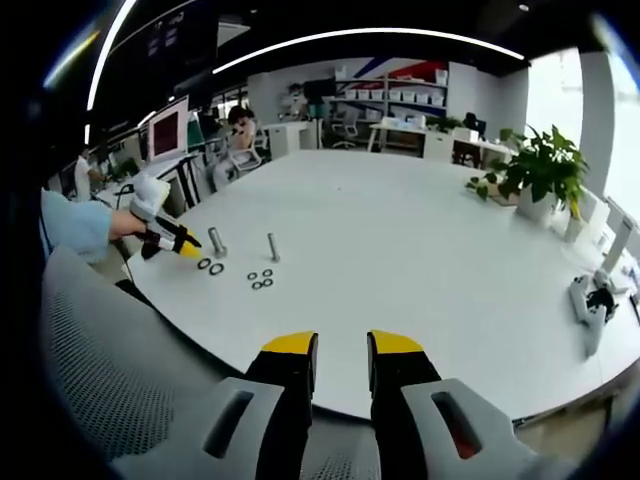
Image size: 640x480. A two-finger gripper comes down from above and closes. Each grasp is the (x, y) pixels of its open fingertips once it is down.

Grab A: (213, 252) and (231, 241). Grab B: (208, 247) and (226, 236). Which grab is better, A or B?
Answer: B

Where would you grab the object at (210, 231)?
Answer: [[204, 244], [227, 237]]

